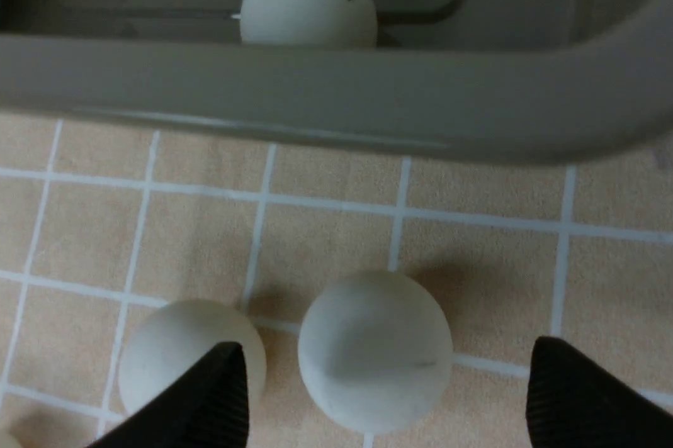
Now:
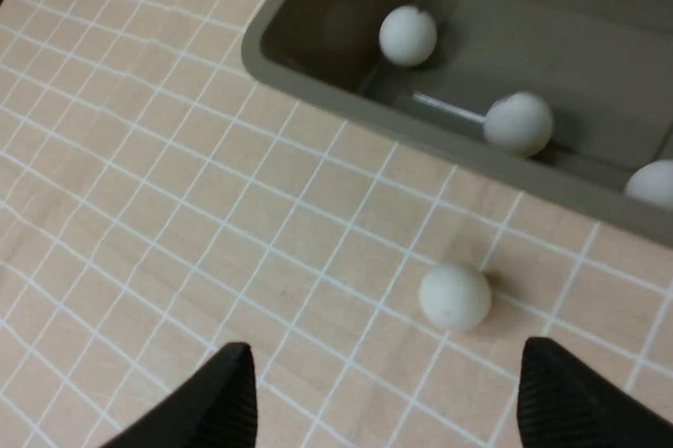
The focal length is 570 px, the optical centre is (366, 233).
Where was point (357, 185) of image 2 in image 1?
[22, 201]
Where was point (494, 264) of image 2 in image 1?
[268, 271]
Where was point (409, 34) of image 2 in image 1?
out of view
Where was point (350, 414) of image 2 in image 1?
out of view
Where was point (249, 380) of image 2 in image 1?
on the gripper
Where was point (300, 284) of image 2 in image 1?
out of view
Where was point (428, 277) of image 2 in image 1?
[126, 354]
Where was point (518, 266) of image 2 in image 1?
[304, 260]
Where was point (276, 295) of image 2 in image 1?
out of view
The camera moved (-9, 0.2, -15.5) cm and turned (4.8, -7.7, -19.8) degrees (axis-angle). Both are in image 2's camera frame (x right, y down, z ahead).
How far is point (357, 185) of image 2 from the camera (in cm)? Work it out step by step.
Match in image 1: (22, 201)
Lens distortion: small
With the camera's turn undone = (22, 201) rotated by (-4.8, 7.7, 19.8) degrees = (141, 155)
Shift in x = 141 - 357 = -216 px
Pixels from centre = 141 - 366 = -225 px
Depth = (focal length * move right - pixels from centre * move ahead) / shift = (570 * (-9) - (-225) * (-15.5)) / (-216) = (-5130 - 3487.5) / (-216) = -8617.5 / (-216) = 39.9 cm
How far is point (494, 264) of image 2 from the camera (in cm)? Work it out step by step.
Match in image 1: (268, 271)
Lens distortion: small
With the camera's turn undone = (268, 271) rotated by (-4.8, 7.7, 19.8) degrees = (329, 295)
Shift in x = 329 - 494 = -165 px
Pixels from centre = 329 - 366 = -37 px
Depth = (focal length * move right - pixels from centre * move ahead) / shift = (570 * (-9) - (-37) * (-15.5)) / (-165) = (-5130 - 573.5) / (-165) = -5703.5 / (-165) = 34.6 cm
